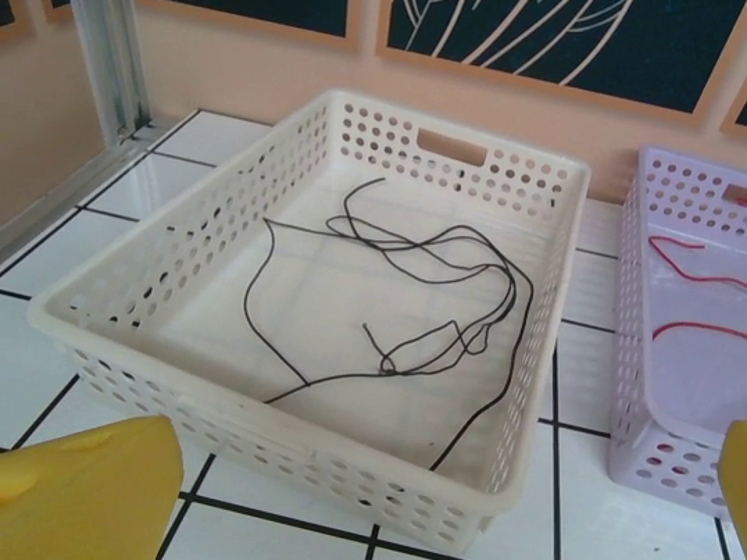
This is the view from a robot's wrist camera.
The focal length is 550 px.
> How far is the white basket at (146, 316) from the end effector fingertips?
31.9 cm.
